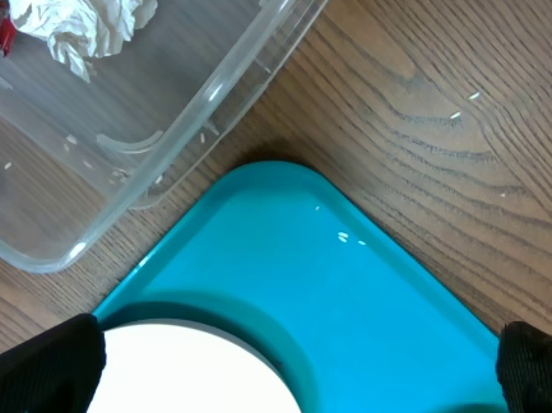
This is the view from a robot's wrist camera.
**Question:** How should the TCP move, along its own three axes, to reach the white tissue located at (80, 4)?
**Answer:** Left by 102 mm, up by 66 mm, forward by 137 mm

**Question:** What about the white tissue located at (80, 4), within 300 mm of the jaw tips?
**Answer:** Yes

